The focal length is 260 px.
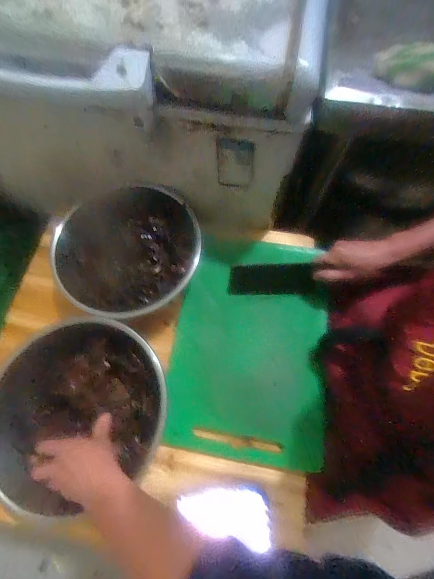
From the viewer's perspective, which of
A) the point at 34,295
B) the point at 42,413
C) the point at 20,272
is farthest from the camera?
the point at 20,272

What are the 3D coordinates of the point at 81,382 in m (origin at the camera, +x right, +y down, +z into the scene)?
(-0.263, 0.179, 0.497)

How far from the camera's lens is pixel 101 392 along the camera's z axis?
500 millimetres

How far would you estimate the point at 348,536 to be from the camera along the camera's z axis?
1.482ft

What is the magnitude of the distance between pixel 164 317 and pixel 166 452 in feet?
0.892

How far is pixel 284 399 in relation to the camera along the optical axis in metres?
0.517

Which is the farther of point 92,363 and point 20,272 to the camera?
point 20,272

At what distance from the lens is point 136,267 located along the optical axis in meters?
0.509

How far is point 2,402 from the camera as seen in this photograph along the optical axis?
0.447 meters

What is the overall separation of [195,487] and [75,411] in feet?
0.878

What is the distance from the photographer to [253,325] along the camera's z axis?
56.3 centimetres

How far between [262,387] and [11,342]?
56.8cm

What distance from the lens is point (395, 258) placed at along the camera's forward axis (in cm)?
44.8

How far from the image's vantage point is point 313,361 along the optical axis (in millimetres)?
514

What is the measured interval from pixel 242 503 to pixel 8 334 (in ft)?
1.993

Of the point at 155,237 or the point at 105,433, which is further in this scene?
the point at 155,237

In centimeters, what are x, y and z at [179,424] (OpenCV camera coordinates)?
(-7.4, 26.7, 50.9)

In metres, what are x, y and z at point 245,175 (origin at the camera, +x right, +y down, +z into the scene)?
(0.055, -0.224, 0.505)

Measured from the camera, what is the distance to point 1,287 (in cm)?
71.5

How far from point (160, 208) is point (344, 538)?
70.7cm

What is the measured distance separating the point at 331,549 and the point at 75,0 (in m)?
1.019

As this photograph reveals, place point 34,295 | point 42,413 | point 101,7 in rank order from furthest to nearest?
point 34,295, point 42,413, point 101,7

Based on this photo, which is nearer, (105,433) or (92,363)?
(105,433)
